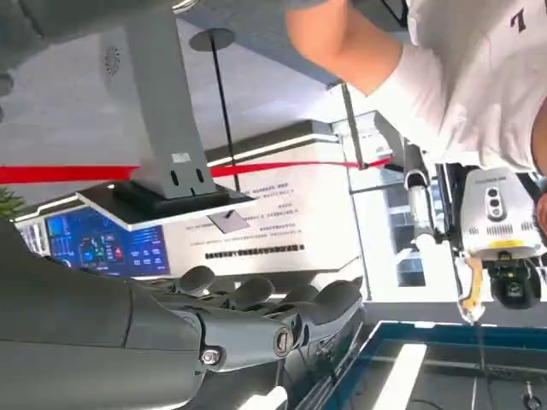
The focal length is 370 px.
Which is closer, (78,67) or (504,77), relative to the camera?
(504,77)

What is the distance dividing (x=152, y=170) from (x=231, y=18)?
1329 mm

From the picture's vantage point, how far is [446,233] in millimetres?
1670

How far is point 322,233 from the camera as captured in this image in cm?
501.0

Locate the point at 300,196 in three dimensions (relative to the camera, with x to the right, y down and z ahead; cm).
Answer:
(34.7, -10.9, 504.3)

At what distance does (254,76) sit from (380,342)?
2734mm

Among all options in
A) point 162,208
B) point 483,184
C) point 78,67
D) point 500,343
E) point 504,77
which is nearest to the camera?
point 504,77

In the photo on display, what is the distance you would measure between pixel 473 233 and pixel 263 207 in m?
3.765

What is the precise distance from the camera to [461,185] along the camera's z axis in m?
1.605

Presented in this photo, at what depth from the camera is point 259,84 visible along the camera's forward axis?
3225 mm

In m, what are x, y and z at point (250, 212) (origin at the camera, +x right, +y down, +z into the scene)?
(-0.336, 0.103, 5.280)

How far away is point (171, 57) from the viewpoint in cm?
118.9

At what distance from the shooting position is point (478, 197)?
1.541 metres

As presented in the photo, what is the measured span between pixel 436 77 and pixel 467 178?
3.507 feet

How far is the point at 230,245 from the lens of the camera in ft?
17.812

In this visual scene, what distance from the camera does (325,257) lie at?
198.04 inches

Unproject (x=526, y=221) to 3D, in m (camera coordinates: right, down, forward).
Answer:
(0.960, 0.064, 1.496)

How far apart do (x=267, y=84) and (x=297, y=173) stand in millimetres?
1909

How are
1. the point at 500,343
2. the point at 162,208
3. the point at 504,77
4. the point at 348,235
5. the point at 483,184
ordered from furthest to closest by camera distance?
the point at 348,235, the point at 500,343, the point at 483,184, the point at 162,208, the point at 504,77

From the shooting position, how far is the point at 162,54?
116.4 cm

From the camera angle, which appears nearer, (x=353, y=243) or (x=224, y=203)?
(x=224, y=203)

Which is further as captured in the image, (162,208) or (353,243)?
(353,243)

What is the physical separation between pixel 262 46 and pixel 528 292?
79.07 inches
